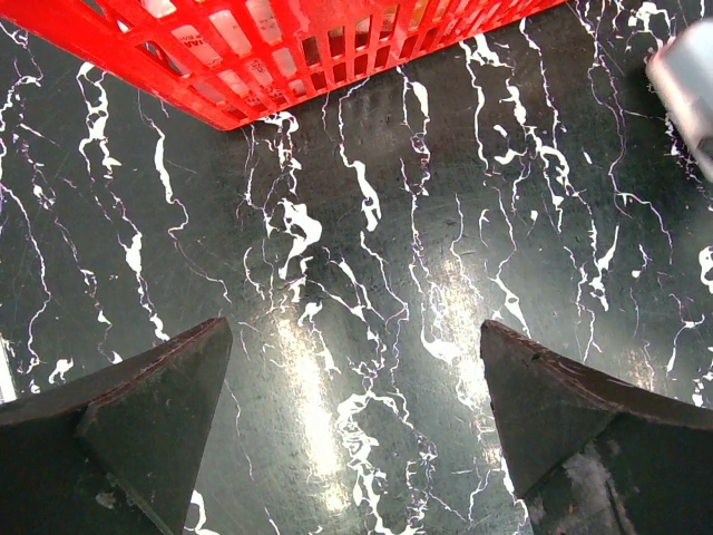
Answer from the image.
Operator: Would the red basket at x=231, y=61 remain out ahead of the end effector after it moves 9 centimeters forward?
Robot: yep
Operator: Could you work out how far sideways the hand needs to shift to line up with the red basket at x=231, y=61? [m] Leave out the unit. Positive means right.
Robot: -0.058
